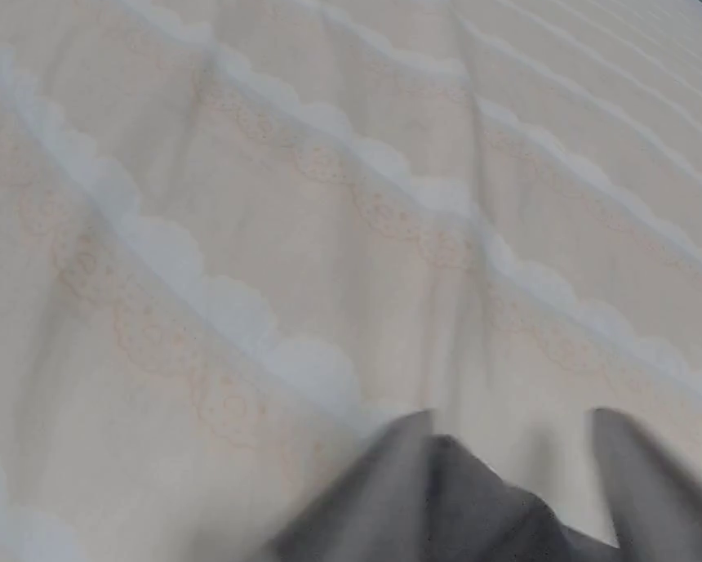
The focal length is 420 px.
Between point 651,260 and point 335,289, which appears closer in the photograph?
point 335,289

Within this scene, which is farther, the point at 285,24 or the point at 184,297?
the point at 285,24

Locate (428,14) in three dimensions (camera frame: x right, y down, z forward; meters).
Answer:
(0.038, -0.164, 0.230)

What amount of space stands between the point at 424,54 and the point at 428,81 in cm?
2.5

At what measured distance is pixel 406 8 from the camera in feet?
0.752

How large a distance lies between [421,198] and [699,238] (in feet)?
0.505

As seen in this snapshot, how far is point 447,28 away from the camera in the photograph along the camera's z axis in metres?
0.223

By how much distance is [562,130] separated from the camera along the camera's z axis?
0.194 meters

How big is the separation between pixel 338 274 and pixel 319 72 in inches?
4.08

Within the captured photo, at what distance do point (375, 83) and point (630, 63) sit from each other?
0.804 feet

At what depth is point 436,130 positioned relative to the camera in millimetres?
172

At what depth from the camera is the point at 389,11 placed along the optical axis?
22.4 centimetres

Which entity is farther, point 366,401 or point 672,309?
point 672,309

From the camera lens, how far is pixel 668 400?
0.405 feet

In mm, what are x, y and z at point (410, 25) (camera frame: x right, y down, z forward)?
(26, -146, 219)

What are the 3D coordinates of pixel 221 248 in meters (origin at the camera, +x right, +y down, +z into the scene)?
(-0.039, -0.009, 0.134)

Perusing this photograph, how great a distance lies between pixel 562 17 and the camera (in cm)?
28.5

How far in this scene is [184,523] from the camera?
0.321 feet

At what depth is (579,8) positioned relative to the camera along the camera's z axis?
12.28 inches

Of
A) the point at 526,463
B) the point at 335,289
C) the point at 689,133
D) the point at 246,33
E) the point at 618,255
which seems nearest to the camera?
the point at 526,463

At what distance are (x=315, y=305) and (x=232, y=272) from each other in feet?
0.086

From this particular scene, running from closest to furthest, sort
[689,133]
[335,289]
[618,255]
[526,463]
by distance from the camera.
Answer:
[526,463]
[335,289]
[618,255]
[689,133]

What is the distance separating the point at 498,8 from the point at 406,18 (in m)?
0.096
